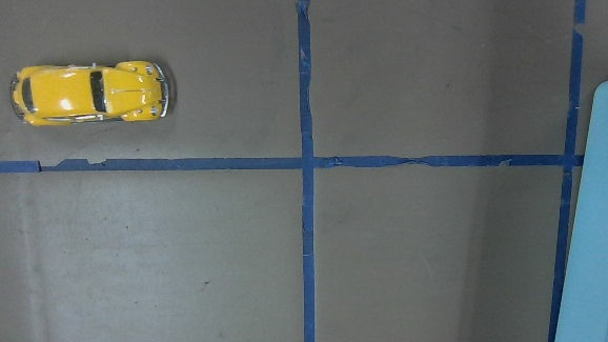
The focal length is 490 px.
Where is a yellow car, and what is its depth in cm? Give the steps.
Position in the image: (129, 91)
Endpoints: (11, 97), (168, 89)
Apparent size = sqrt((168 - 11)**2 + (97 - 89)**2) = 157 px
Actual size ~ 12.8 cm
Depth = focal length * actual size / apparent size = 490 * 12.8 / 157 = 39.9 cm
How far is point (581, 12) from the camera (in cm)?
42.1
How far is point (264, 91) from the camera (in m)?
0.419
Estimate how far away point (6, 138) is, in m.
0.418
